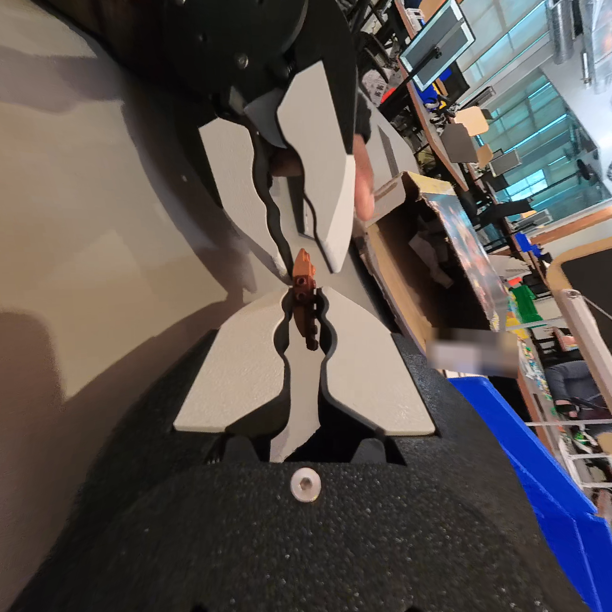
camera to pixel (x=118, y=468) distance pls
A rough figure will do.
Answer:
5 centimetres
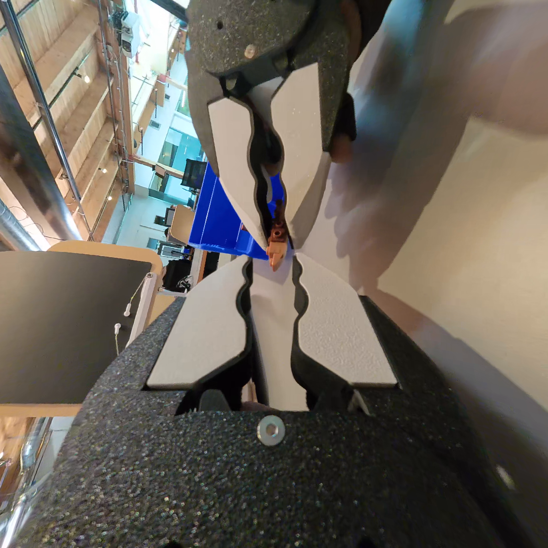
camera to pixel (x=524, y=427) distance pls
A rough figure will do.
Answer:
8 centimetres
